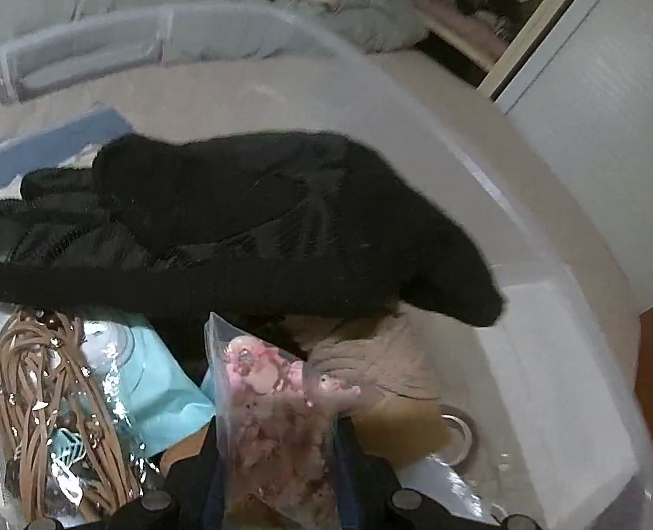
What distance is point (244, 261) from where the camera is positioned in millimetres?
144

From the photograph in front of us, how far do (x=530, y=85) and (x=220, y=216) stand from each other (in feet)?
3.024

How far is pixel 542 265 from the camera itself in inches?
19.54

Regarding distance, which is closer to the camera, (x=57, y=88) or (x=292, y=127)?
(x=57, y=88)

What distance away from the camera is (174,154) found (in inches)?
6.36

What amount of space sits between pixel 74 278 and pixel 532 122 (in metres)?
0.978

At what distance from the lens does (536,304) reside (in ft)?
1.629

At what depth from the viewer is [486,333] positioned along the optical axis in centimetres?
42.2

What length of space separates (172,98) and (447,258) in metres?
0.447

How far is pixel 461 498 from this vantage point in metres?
0.155

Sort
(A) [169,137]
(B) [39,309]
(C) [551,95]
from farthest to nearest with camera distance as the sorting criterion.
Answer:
1. (C) [551,95]
2. (A) [169,137]
3. (B) [39,309]

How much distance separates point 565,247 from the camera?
629 mm

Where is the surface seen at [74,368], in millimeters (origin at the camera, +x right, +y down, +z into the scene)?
(-103, 39, 129)

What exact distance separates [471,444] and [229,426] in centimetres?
30.5

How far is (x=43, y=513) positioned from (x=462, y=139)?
0.755 meters

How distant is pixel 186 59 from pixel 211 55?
0.016 metres

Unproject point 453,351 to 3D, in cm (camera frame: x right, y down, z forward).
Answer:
(13.2, 8.4, 37.6)

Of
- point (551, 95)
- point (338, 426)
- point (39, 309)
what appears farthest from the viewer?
point (551, 95)

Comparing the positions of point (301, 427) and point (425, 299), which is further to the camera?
point (425, 299)

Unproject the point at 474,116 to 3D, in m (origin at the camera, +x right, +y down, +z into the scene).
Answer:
(0.322, -0.329, 0.748)

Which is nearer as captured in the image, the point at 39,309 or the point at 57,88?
the point at 39,309

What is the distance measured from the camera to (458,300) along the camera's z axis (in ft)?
0.559

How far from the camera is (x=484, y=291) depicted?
0.171 m
